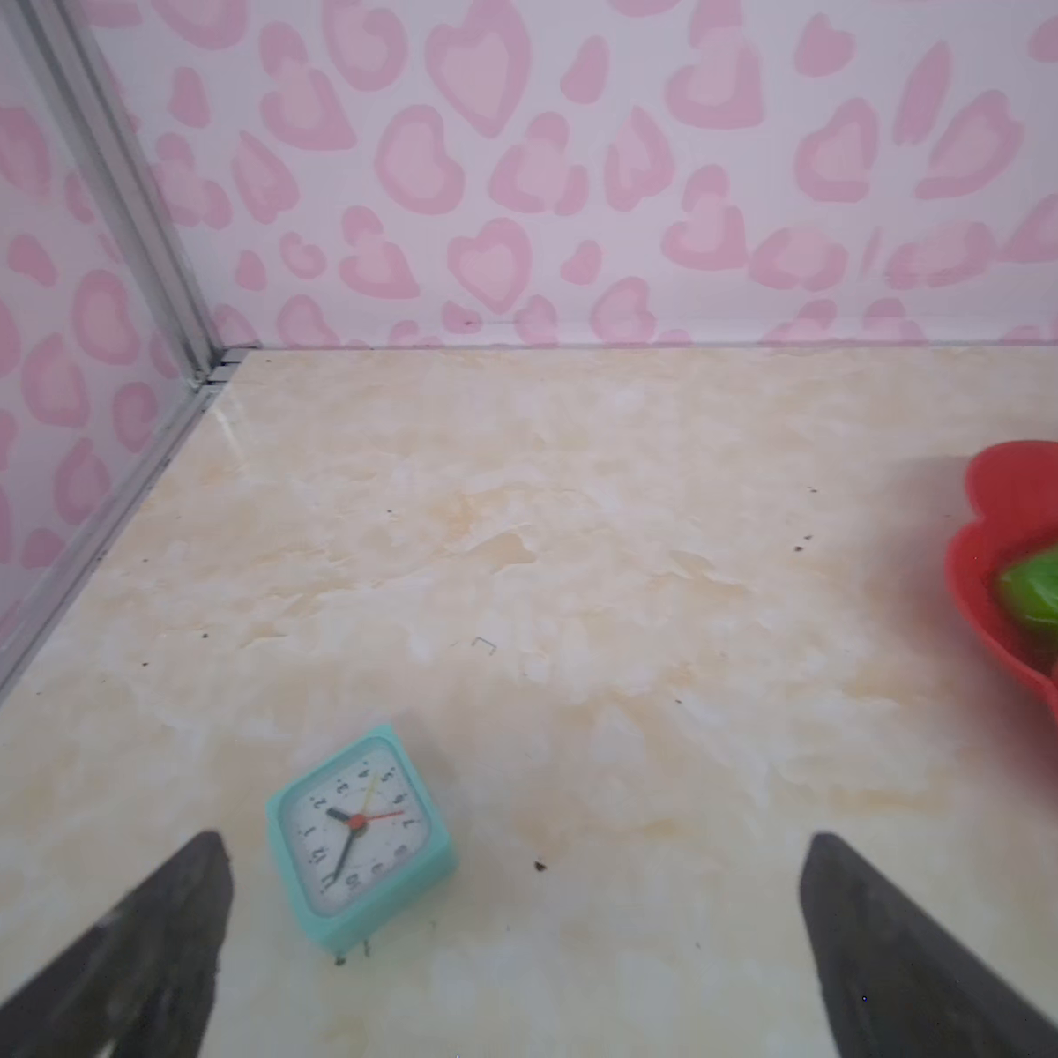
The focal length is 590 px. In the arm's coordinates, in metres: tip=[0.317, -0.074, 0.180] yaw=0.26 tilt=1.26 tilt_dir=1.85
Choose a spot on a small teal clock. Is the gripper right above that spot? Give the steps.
Small teal clock: pixel (358, 831)
Spot straight below the gripper: (531, 1038)
Error right in the image ≈ -0.067 m
Error up in the image ≈ 0.059 m
Image right, in the arm's axes = (cos(yaw), sin(yaw)) = (cos(0.26), sin(0.26)) = (0.966, 0.257)
Image up, in the arm's axes = (-sin(yaw), cos(yaw)) = (-0.257, 0.966)
Move = error right × image right + error up × image up = -0.067 × (0.966, 0.257) + 0.059 × (-0.257, 0.966) = (-0.080, 0.040) m
Goal = tip + move = (0.317, -0.074) + (-0.080, 0.040) = (0.237, -0.034) m
Distance to move = √((-0.080)² + 0.040²) = 0.089 m
Lined up (within 0.02 m)? 0.089 ≥ 0.02, so no
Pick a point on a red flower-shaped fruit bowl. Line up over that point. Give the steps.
Red flower-shaped fruit bowl: pixel (1039, 487)
Spot straight below the gripper: (531, 1038)
Error right in the image ≈ 0.281 m
Error up in the image ≈ 0.206 m
Image right, in the arm's axes = (cos(yaw), sin(yaw)) = (cos(0.26), sin(0.26)) = (0.966, 0.257)
Image up, in the arm's axes = (-sin(yaw), cos(yaw)) = (-0.257, 0.966)
Move = error right × image right + error up × image up = 0.281 × (0.966, 0.257) + 0.206 × (-0.257, 0.966) = (0.219, 0.271) m
Goal = tip + move = (0.317, -0.074) + (0.219, 0.271) = (0.536, 0.197) m
Distance to move = √(0.219² + 0.271²) = 0.348 m
Lined up before moving (within 0.02 m)? 0.348 ≥ 0.02, so no
